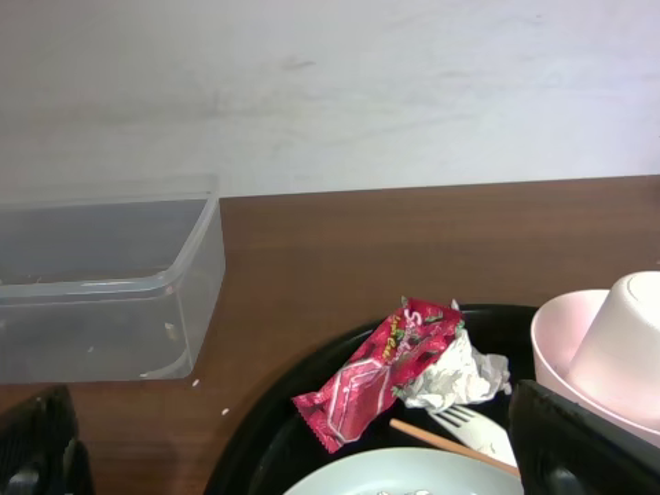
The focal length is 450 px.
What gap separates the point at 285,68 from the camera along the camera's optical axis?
0.542 m

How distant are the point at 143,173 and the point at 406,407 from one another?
19.39 inches

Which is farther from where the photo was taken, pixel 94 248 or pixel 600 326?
pixel 94 248

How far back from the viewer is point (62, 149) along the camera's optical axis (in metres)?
0.589

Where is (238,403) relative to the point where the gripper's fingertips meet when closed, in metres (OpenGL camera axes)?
(-0.056, -0.076, -0.214)

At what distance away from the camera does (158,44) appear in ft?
1.721

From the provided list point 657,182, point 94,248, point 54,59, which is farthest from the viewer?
point 657,182

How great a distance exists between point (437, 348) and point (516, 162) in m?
0.393

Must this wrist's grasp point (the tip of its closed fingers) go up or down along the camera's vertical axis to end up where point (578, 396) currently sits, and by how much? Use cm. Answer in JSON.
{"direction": "down", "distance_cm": 4.9}

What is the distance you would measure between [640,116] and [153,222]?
0.596m

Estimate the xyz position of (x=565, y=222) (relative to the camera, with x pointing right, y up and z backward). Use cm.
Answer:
(26.3, 2.9, -52.0)

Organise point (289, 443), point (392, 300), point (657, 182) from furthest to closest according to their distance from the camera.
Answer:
point (657, 182) > point (392, 300) > point (289, 443)

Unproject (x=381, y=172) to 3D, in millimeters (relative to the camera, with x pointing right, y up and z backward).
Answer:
(68, 102, -614)

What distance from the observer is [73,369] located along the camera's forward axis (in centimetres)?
32.4

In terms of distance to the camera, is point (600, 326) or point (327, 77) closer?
point (600, 326)

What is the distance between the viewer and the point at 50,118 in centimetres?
56.6

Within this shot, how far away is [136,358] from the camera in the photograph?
1.040 ft

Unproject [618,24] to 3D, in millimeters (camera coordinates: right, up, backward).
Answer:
(324, 252, -526)

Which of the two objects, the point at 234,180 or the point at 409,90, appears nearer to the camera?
the point at 409,90

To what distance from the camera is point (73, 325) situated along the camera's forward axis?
29.5 cm

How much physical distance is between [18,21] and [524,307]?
63.4 cm

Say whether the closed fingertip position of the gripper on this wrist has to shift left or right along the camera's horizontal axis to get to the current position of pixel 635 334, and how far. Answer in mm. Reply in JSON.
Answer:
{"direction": "right", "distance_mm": 163}

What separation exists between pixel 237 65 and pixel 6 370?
40.7 centimetres

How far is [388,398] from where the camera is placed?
284mm

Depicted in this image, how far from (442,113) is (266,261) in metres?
0.296

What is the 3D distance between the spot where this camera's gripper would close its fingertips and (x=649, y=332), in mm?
217

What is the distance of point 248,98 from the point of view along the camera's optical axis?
1.834 ft
